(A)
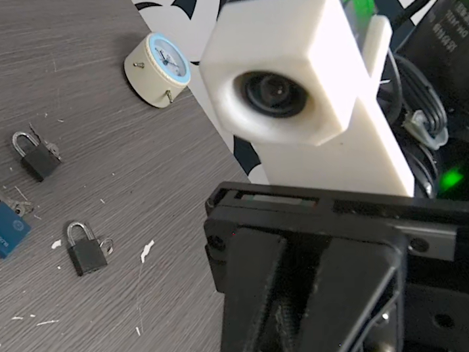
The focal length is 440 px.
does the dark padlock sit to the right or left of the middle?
Left

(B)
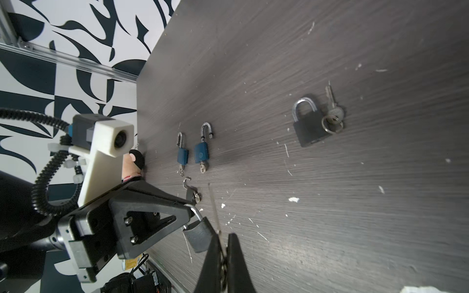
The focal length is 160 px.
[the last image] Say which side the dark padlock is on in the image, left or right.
Right

